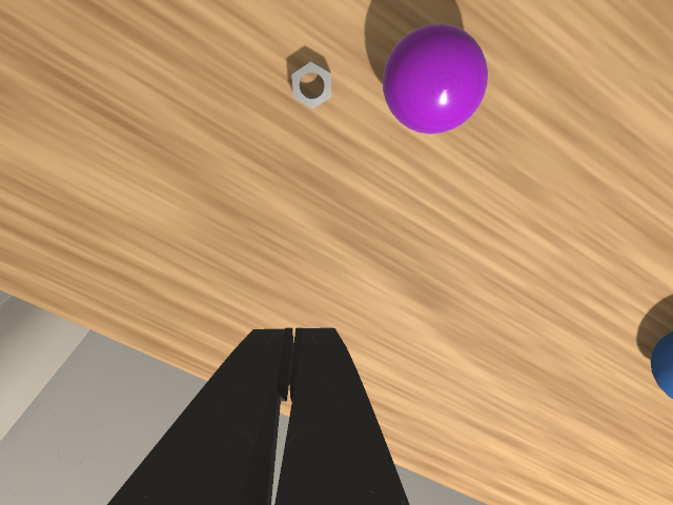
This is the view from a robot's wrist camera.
Prompt: I'd like to know which is nearer the camera: the ball at pixel (434, 78) or the nut at pixel (302, 95).
Response: the ball

Prompt: How far are the nut at pixel (302, 95) and the ball at pixel (434, 78) from each other (mm)?
Response: ~58 mm

Prompt: Kindly provide the distance between the spot at (129, 134) and the spot at (58, 229). I need it in mm.
Response: ~64 mm

Prompt: What depth does the camera see the spot at (630, 316) at (mm)?
Response: ~249 mm

Prompt: Looking at this photo, is the spot at (129, 134) or the spot at (367, 390) farther from where the picture was taken?
Response: the spot at (367, 390)

Prompt: Which is the more distant of the spot at (405, 134) and the spot at (391, 385)?
Response: the spot at (391, 385)

